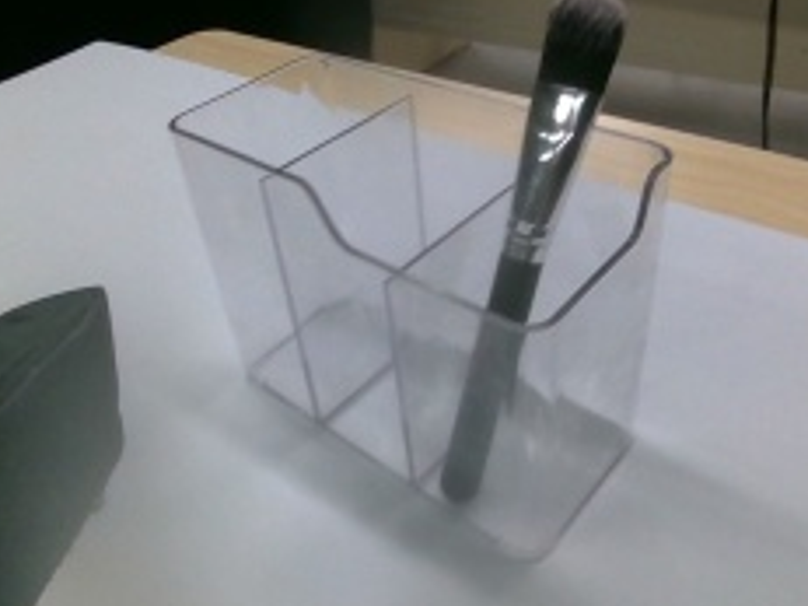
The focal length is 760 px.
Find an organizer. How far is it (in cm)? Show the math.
Position in the image: (351, 159)
Endpoints: (210, 254), (641, 358)
Apparent size = √((641 - 210)² + (358 - 254)²) = 443 px
True size ≈ 13.2 cm
Depth = focal length × true size / apparent size = 760 × 13.2 / 443 = 22.6 cm
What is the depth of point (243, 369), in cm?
27.9
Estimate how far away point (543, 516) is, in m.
0.20
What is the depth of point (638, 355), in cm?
20.8
